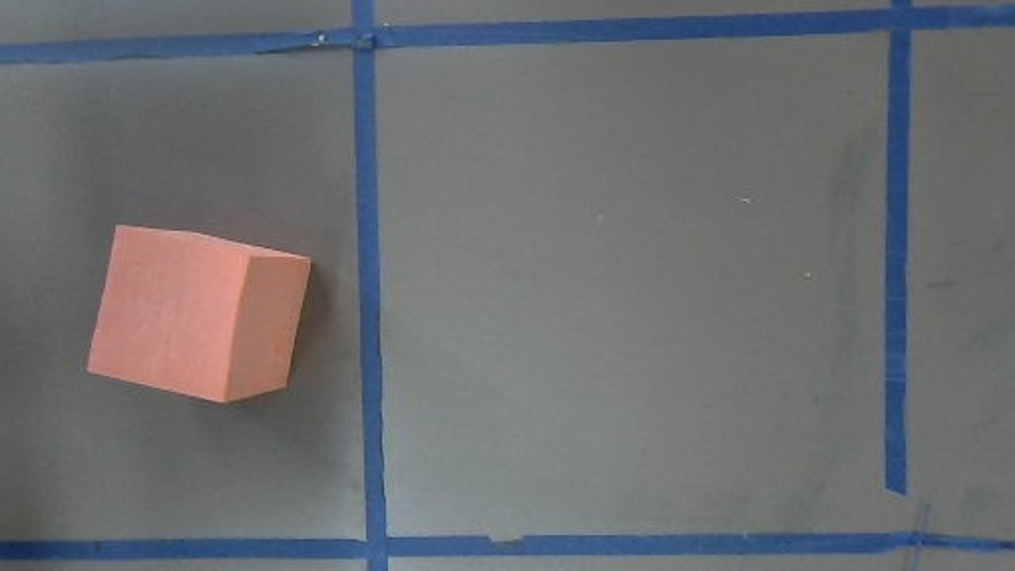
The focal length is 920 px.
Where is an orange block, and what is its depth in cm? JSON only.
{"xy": [200, 309], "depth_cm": 37.3}
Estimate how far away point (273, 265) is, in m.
0.395
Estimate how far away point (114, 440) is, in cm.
44.2
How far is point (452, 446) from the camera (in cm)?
43.5
